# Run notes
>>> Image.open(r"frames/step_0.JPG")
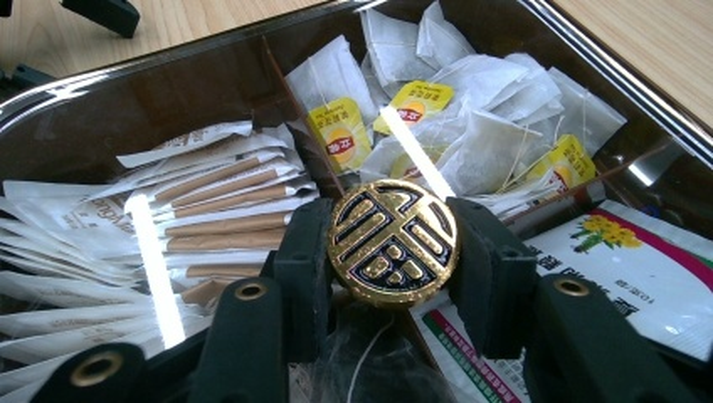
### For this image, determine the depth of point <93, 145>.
Depth: 167 mm.

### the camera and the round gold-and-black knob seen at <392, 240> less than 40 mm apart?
no

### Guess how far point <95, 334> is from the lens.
About 106 mm.

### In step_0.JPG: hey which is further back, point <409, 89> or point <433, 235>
point <409, 89>

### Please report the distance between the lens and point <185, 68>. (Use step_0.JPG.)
Its depth is about 162 mm.

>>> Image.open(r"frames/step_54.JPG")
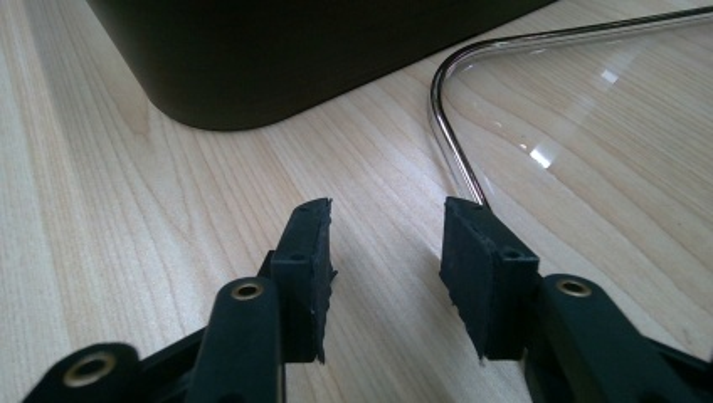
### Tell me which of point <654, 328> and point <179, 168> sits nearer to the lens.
Point <654, 328> is closest.

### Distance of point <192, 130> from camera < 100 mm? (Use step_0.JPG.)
no

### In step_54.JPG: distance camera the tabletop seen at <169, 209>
Roughly 121 mm.

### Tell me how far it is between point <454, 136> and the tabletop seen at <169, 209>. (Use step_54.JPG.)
It comes to 103 mm.

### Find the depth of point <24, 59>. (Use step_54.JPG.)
Somewhere near 165 mm.

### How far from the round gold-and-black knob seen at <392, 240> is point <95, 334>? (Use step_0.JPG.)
About 91 mm, straight-line.

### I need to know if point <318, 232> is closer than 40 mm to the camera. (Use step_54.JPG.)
no

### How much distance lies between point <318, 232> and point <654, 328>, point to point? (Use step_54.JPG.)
It comes to 96 mm.

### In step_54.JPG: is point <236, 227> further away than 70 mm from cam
yes

